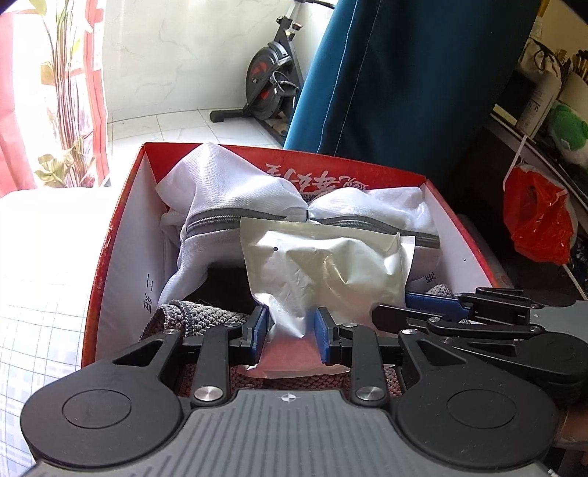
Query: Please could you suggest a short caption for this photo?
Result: Gripper reaching into a packed box
Query: Is the open red box at pixel (x=110, y=250) set back farther from the camera than the spot at pixel (x=511, y=346)? (yes/no)
Result: Yes.
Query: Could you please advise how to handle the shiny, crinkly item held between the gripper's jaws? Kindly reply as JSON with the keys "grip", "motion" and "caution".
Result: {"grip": "gentle but secure, on the gathered middle", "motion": "lift slowly straight up, clear of the sides", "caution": "avoid squeezing hard or snagging it, as the thin film may tear"}
Query: Which is the more faraway one, the blue curtain at pixel (x=404, y=80) or the spot at pixel (x=199, y=240)? Reply in plain English.
Result: Of the blue curtain at pixel (x=404, y=80) and the spot at pixel (x=199, y=240), the camera is farther from the blue curtain at pixel (x=404, y=80).
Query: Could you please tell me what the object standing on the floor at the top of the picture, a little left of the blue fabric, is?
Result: It looks like an exercise bike.
